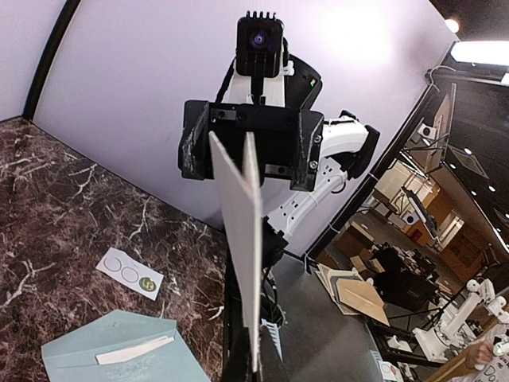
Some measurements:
Q: Fill the blank with right or left so the sentence is correct for the camera view: 'The gripper is not to the ___ of the envelope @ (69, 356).'
A: Left
Q: Measuring sideways from the envelope, which edge of the frame, right or left, could a ruler reach in the shortest distance?
A: Left
